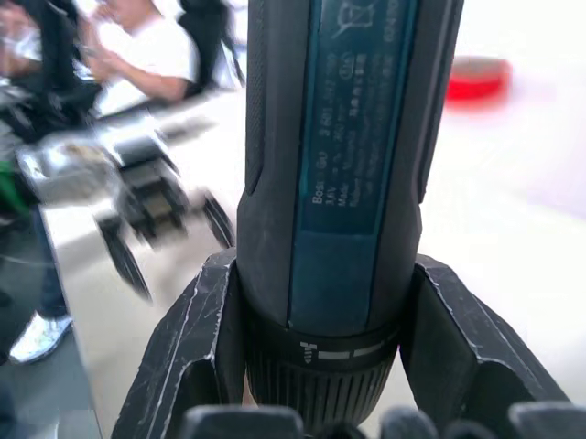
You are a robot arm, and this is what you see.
> At what distance from the camera does the screwdriver at 338,165 appear? I need it in centimeters. Return JSON.
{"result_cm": 5.8}
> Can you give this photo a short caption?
Gripper holding a Bosch power tool
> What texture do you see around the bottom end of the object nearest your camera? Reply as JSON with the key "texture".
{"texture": "vertical ridges"}
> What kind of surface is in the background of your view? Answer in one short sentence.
It is a pale, whitish tabletop.
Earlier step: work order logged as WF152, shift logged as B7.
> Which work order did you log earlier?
WF152
